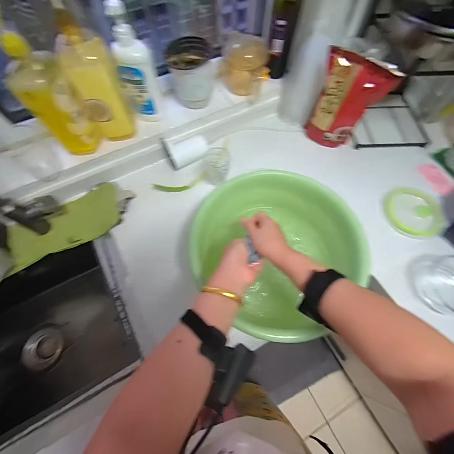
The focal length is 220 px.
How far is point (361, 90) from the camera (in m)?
0.588
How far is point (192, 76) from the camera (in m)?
0.562
